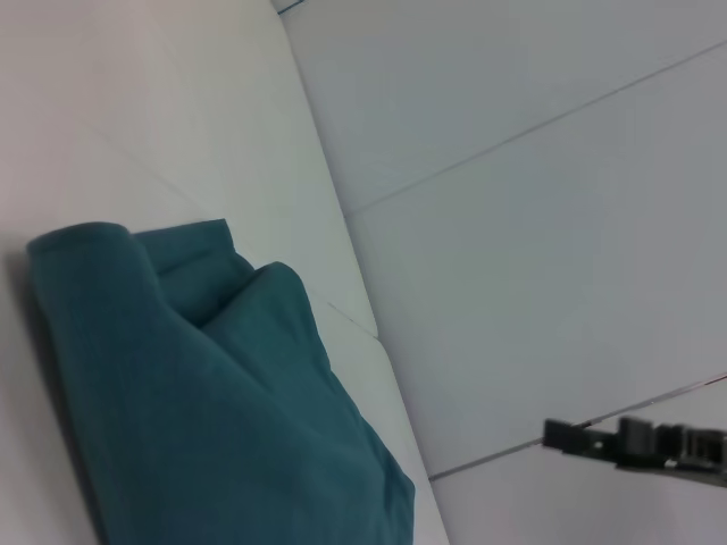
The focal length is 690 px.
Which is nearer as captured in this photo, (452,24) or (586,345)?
(586,345)

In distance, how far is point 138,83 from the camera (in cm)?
50.5

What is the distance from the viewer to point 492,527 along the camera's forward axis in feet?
2.621

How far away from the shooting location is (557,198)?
34.86 inches

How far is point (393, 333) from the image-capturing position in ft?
2.985

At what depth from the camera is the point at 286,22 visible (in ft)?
3.669

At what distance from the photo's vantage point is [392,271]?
0.936 metres

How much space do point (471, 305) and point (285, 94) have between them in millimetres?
380

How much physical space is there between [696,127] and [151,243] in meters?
0.725

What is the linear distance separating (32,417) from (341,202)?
747 mm

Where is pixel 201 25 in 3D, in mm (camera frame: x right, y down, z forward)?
(-157, -257, 709)

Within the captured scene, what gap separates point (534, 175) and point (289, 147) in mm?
321

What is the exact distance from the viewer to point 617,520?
75.5cm

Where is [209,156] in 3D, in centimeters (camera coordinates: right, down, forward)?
(-12.2, -10.1, 57.9)

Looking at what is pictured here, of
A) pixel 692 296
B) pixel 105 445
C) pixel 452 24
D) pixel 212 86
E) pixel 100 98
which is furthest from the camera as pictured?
pixel 452 24

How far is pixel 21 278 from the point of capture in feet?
0.990

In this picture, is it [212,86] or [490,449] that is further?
[490,449]

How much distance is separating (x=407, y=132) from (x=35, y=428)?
0.791m

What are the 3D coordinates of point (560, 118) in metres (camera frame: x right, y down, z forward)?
(0.269, -0.209, 0.916)

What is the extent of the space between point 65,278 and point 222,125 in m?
0.397

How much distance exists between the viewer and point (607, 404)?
79.3 centimetres

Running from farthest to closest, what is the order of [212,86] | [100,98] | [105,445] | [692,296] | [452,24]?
[452,24]
[692,296]
[212,86]
[100,98]
[105,445]
